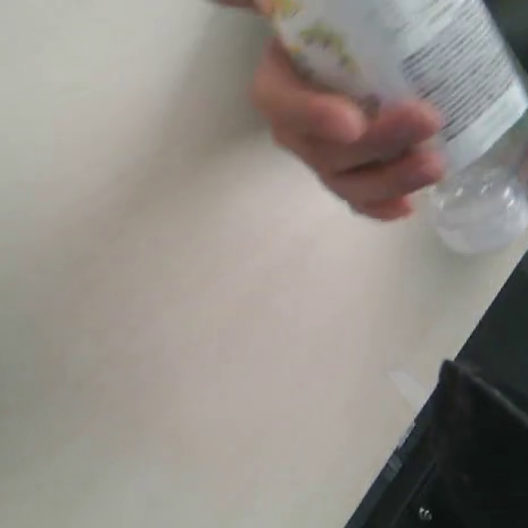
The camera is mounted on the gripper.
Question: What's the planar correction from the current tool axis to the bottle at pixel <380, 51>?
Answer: 0.058 m to the right, 0.067 m up

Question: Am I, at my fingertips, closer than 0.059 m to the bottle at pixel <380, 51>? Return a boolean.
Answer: false

